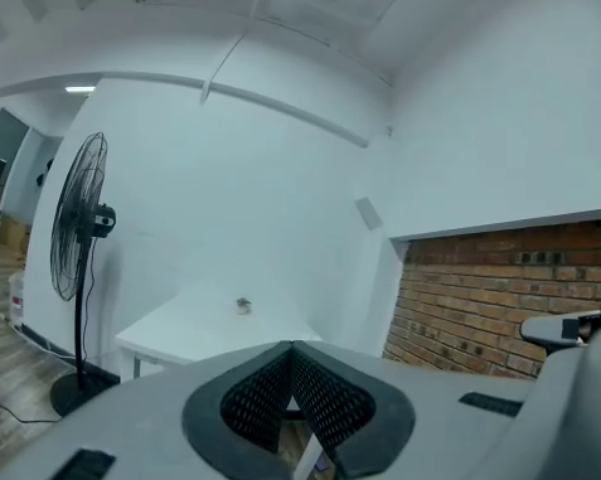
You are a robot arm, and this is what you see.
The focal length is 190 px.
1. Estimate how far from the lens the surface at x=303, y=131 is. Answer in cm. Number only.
123
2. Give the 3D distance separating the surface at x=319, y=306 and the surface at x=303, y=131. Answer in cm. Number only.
118
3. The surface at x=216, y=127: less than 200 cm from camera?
Yes.
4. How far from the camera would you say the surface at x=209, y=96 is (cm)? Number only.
104
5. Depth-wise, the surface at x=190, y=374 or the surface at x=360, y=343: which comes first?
surface at x=190, y=374
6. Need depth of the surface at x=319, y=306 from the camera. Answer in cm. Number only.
114
